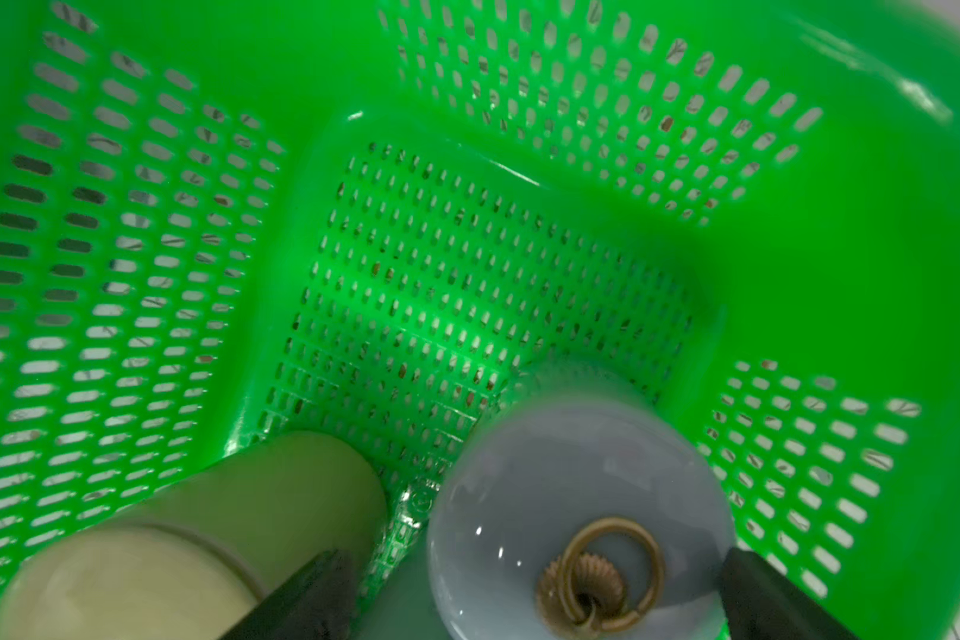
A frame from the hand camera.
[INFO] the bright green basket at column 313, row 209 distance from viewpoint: 18.0 centimetres
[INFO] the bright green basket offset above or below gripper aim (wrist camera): 6.0 centimetres up
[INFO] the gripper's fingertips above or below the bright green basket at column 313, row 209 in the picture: below
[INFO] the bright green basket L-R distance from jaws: 10.2 centimetres to the left
